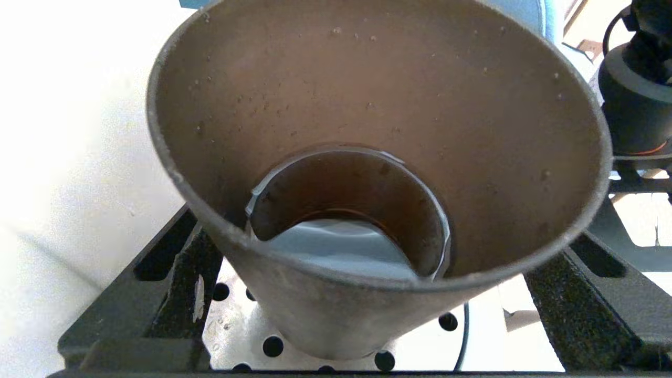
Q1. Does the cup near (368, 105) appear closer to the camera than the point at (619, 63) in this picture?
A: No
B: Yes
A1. B

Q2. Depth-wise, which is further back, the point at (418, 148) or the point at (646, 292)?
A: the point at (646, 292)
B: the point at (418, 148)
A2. B

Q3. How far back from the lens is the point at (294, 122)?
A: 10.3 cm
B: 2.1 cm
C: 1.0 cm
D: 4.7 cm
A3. A

